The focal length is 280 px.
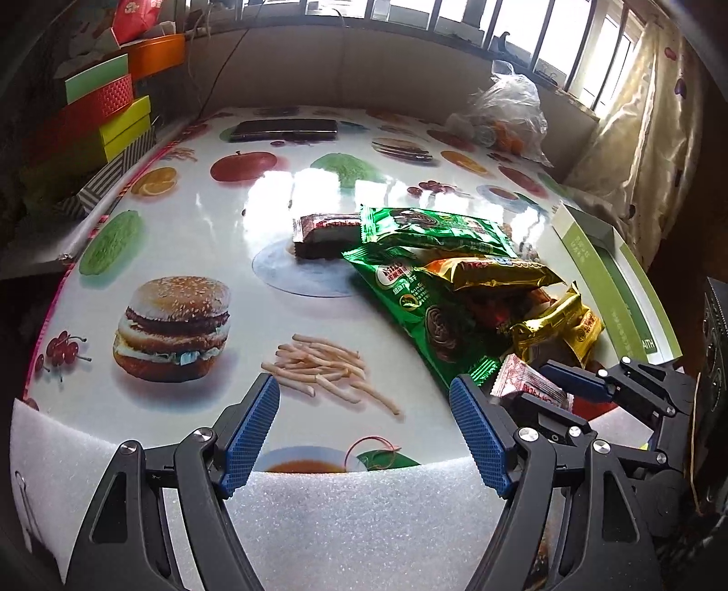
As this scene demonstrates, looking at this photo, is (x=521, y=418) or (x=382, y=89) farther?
(x=382, y=89)

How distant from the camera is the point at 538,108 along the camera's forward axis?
0.364 m

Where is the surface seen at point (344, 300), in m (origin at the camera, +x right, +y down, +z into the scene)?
(-0.012, -0.003, 0.189)

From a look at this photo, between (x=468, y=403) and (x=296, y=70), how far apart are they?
64.2cm

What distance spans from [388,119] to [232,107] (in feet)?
1.090

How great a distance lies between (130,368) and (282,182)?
0.741 feet

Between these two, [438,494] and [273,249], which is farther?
[273,249]

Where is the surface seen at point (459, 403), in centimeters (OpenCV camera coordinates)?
(3.9, 4.0, 10.4)

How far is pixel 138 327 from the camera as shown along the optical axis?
0.150 metres

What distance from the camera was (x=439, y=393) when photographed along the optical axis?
16.0 centimetres

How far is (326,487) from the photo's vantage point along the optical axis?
0.117 m

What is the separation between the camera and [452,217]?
22.1 cm

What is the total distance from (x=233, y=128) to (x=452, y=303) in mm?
434

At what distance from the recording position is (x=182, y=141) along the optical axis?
1.067 ft

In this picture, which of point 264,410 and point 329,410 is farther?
point 329,410

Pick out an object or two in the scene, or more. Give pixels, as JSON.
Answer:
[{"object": "clear plastic bag", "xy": [505, 113]}]

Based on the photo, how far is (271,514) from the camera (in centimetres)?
10.2

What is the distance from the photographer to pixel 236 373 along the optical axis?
0.487 feet
